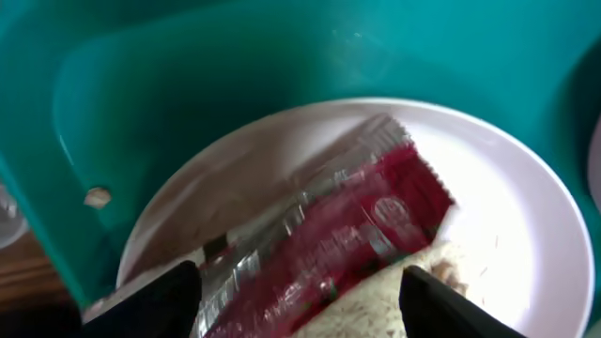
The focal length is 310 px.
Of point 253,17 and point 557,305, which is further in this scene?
point 557,305

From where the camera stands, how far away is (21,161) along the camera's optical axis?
107 mm

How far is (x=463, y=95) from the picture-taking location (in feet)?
0.372

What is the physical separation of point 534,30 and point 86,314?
0.200 m

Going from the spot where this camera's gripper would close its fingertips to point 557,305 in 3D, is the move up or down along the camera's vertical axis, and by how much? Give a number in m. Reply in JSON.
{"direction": "down", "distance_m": 0.024}

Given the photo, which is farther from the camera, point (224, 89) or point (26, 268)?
point (26, 268)

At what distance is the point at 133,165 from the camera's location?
0.120 m

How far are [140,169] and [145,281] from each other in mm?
43

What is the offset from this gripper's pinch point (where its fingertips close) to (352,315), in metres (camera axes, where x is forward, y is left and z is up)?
(0.038, -0.023, -0.030)

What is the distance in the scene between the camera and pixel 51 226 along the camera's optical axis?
114 mm

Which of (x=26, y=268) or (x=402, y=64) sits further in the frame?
(x=26, y=268)

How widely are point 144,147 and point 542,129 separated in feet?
0.512

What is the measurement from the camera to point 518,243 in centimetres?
12.8

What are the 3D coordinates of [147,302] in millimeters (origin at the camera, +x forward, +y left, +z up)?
(66, 34, -29)

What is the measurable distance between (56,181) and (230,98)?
7.4cm

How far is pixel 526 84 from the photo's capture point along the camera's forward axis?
4.43 inches

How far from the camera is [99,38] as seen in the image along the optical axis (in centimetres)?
10.3

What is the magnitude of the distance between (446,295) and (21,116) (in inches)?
5.65

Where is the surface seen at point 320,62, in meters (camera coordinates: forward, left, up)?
(0.109, -0.007, 0.038)

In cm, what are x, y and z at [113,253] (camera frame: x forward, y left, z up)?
(13.0, 8.1, -3.6)

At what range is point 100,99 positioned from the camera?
112 millimetres

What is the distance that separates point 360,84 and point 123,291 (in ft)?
0.383

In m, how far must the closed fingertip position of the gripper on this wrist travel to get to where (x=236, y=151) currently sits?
0.047

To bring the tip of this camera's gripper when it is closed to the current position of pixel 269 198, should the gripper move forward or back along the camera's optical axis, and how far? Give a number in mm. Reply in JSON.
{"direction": "forward", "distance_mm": 26}

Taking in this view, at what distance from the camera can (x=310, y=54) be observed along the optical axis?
108 millimetres
